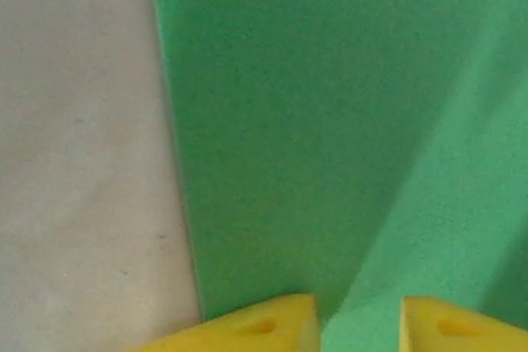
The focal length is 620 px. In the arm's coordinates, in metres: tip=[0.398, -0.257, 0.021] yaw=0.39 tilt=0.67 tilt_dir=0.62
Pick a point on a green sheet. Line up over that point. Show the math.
Green sheet: pixel (404, 109)
Where the gripper would land: (341, 312)
Error right in the picture ≈ 0.011 m
Error up in the picture ≈ 0.031 m
Picture right, in the arm's axes = (cos(yaw), sin(yaw)) = (cos(0.39), sin(0.39)) = (0.925, 0.380)
Picture up, in the arm's axes = (-sin(yaw), cos(yaw)) = (-0.380, 0.925)
Move = error right * picture right + error up * picture up = 0.011 * (0.925, 0.380) + 0.031 * (-0.380, 0.925) = (-0.002, 0.033) m
Target = tip + move = (0.398, -0.257) + (-0.002, 0.033) = (0.396, -0.224) m
Distance to move = sqrt((-0.002)^2 + 0.033^2) = 0.033 m
Already lined up (within 0.02 m)? 0.033 >= 0.02, so no
